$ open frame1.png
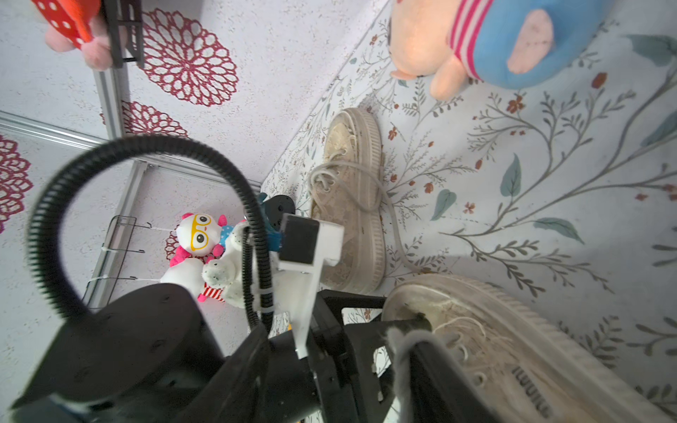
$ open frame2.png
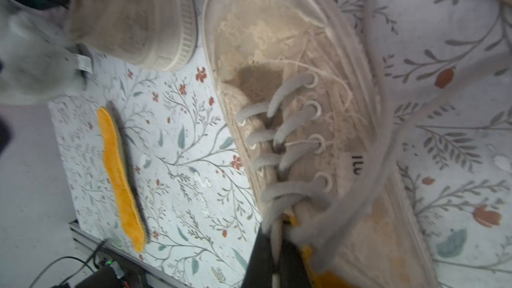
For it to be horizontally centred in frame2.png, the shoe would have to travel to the right.
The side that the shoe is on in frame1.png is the right.
